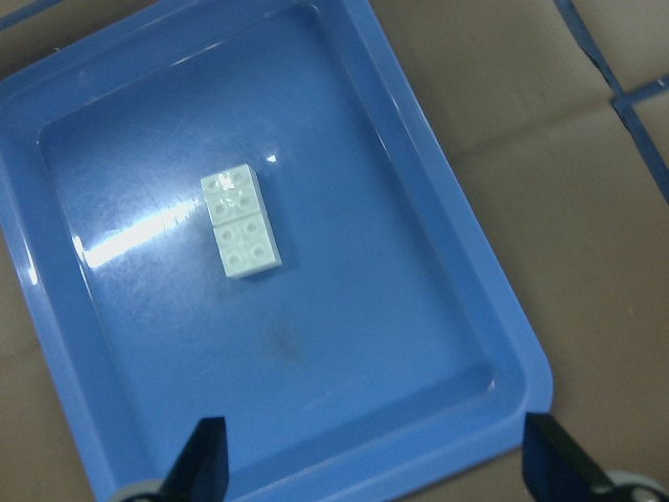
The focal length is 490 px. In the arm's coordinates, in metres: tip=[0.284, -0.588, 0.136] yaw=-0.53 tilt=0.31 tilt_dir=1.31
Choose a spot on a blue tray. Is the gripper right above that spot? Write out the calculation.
Blue tray: pixel (370, 366)
Where the gripper would land: (377, 387)
Error right in the image: about -0.003 m
Error up in the image: about 0.012 m
Image right, in the arm's axes = (cos(yaw), sin(yaw)) = (cos(-0.53), sin(-0.53)) = (0.863, -0.506)
Image up, in the arm's axes = (-sin(yaw), cos(yaw)) = (0.506, 0.863)
Move = error right * image right + error up * image up = -0.003 * (0.863, -0.506) + 0.012 * (0.506, 0.863) = (0.003, 0.012) m
New position = tip + move = (0.284, -0.588) + (0.003, 0.012) = (0.287, -0.576) m
Length of the move = sqrt(0.003^2 + 0.012^2) = 0.012 m
Lined up (within 0.02 m)? 0.012 < 0.02, so yes
